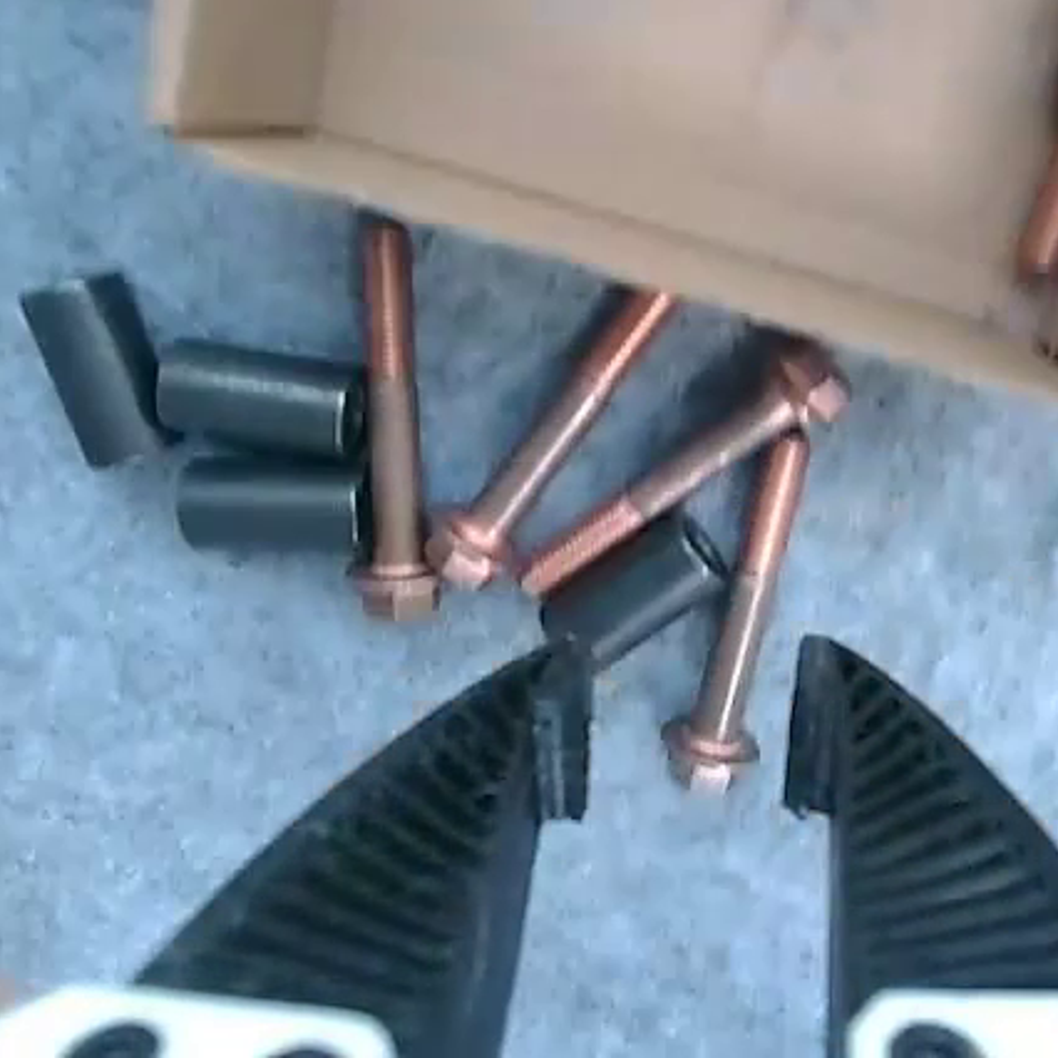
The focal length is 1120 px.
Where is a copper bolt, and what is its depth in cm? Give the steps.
Pixel: (470, 550)
Opposite edges: (445, 577), (674, 309)
Size in pixels = sqrt((674 - 445)^2 + (577 - 309)^2) = 353 px
True size: about 6.7 cm
Distance = focal length * true size / size in pixels = 1120 * 6.7 / 353 = 21.3 cm
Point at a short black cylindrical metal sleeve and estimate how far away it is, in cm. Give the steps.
Pixel: (244, 398)
Opposite edges: (161, 384), (364, 416)
Size in pixels = sqrt((364 - 161)^2 + (416 - 384)^2) = 206 px
True size: about 3.6 cm
Distance = focal length * true size / size in pixels = 1120 * 3.6 / 206 = 19.6 cm
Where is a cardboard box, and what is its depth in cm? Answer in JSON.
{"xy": [753, 90], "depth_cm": 19.6}
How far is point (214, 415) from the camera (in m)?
0.20
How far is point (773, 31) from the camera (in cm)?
19.4
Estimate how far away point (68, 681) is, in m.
0.24
